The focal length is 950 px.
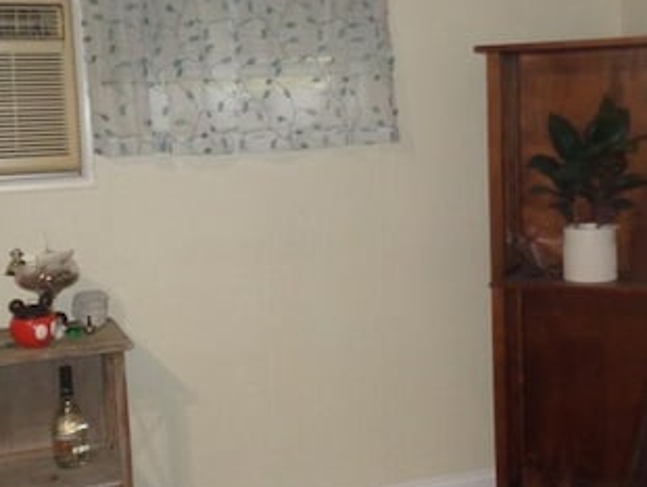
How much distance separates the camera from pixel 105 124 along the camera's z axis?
2.69m

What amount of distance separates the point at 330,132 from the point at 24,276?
98 centimetres

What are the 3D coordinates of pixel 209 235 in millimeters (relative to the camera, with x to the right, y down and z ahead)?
(-338, -26, 2856)

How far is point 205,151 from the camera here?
2.79 meters

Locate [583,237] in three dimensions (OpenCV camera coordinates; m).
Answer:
(0.76, -0.02, 2.75)

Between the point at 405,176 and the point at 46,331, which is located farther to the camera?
the point at 405,176

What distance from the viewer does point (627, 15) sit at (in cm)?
316

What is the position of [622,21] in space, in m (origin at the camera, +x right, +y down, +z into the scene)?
(1.02, -0.75, 3.18)

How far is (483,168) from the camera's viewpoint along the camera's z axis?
309 cm

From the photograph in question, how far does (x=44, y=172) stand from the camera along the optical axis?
8.83 feet

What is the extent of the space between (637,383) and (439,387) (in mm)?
638

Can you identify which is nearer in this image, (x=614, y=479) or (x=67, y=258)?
(x=67, y=258)

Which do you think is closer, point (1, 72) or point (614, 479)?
point (1, 72)

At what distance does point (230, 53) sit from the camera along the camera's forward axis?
278 centimetres

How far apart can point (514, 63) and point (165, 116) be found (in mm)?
1099

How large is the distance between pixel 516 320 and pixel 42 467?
1501 millimetres

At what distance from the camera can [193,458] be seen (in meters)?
2.93

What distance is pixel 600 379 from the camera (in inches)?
122

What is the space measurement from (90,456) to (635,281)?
1.63 meters

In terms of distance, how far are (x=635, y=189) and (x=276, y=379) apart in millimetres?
1257

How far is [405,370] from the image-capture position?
3.11 metres
